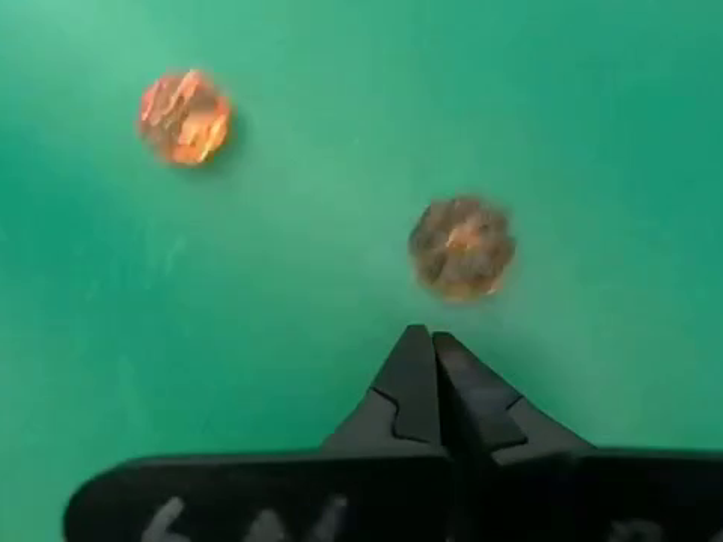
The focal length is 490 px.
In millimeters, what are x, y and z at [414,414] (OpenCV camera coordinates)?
(7, 20, 68)

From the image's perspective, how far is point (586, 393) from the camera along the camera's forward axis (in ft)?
0.43

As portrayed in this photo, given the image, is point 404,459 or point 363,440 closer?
point 404,459

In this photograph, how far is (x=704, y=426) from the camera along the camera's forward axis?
0.12 metres

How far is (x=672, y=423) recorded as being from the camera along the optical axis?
12.5cm

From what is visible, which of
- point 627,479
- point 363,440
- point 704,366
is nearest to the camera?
point 627,479

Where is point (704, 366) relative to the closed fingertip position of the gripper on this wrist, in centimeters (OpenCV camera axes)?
(7.6, 0.7, 1.7)

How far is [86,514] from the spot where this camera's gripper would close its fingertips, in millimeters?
80

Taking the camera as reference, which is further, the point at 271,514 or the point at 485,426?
the point at 485,426

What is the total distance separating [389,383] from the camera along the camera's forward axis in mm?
79

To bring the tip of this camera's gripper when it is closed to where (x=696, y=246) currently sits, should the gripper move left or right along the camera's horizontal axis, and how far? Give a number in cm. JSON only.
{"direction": "right", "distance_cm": 7.9}

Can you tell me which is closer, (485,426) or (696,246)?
(485,426)

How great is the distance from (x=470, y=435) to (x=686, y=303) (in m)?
0.10

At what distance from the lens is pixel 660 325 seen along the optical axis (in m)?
0.13

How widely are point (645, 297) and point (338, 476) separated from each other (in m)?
0.13

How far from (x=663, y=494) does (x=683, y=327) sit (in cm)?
11.6

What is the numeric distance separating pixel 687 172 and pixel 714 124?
0.02 meters

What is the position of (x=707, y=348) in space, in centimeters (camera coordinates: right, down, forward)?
(9.4, 2.1, 12.7)

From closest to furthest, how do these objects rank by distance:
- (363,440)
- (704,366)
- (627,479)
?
(627,479)
(363,440)
(704,366)

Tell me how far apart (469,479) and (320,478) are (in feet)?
0.14

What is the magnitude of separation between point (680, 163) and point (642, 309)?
0.04 metres

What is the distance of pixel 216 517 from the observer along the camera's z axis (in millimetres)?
37

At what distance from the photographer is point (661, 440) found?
124 millimetres

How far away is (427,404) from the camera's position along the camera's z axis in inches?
2.82

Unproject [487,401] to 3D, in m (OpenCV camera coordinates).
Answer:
(0.018, 0.019, 0.071)

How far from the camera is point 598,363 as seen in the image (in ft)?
0.43
